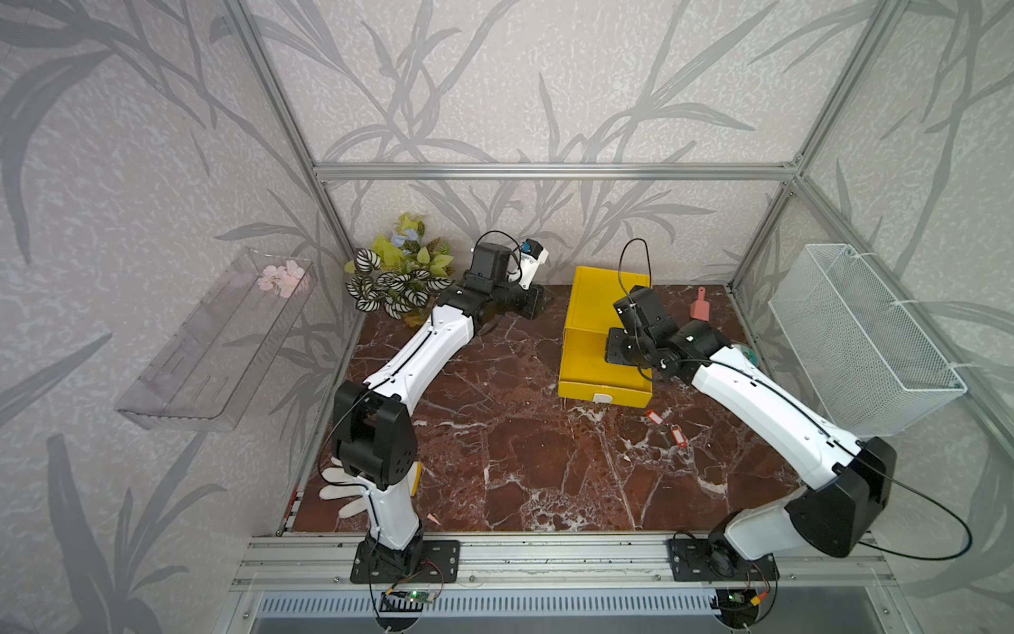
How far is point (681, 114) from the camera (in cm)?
88.3
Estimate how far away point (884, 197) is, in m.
0.76
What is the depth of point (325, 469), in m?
0.87
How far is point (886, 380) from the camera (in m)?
0.61
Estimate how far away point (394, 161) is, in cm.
95.4
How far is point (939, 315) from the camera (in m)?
0.65
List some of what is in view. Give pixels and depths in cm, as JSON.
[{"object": "pink plastic scoop", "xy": [700, 309], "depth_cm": 115.1}, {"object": "white wire basket", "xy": [899, 380], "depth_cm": 58.9}, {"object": "aluminium frame crossbar", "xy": [324, 173], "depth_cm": 95.2}, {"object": "pink artificial flower", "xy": [285, 279], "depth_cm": 78.2}]
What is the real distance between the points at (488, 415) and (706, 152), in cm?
83.8
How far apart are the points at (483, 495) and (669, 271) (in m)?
0.87
